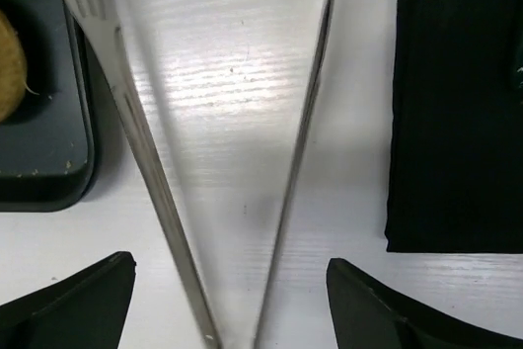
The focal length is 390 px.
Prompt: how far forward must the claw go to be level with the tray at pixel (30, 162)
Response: 3.4 in more.

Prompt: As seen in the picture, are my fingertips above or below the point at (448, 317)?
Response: The fingertips appear above the point at (448, 317) in the picture.

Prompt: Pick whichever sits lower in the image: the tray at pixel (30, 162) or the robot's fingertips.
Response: The robot's fingertips are lower in the image.

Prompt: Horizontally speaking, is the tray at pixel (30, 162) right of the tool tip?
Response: nope

